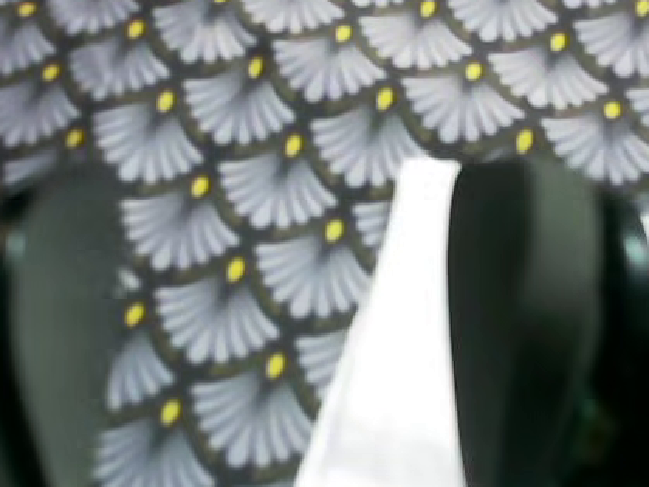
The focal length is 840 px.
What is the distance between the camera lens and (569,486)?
3.50 inches

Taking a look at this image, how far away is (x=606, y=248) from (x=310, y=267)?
140mm

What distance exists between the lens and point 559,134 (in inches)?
9.21

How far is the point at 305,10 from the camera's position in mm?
258

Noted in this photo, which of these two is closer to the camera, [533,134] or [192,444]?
[192,444]

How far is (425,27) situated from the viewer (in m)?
0.253

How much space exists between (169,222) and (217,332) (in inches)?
1.38

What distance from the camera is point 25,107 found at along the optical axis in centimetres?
24.8

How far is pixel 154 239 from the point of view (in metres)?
0.228

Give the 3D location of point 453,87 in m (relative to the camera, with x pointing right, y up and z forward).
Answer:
(0.036, 0.044, 0.243)

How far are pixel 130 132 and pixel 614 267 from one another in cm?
18.0

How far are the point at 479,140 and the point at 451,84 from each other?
20 millimetres

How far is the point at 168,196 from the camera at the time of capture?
0.764 feet

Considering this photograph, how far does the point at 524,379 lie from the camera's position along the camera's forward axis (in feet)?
0.285

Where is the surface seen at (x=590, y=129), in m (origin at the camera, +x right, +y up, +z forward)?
(0.073, 0.031, 0.235)

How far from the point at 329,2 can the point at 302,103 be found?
0.037 m

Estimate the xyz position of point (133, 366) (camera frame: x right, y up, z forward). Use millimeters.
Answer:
(-49, -32, 213)

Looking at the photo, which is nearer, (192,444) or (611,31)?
(192,444)

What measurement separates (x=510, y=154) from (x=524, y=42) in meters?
0.039

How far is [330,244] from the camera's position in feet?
0.739

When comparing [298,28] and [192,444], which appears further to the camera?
[298,28]
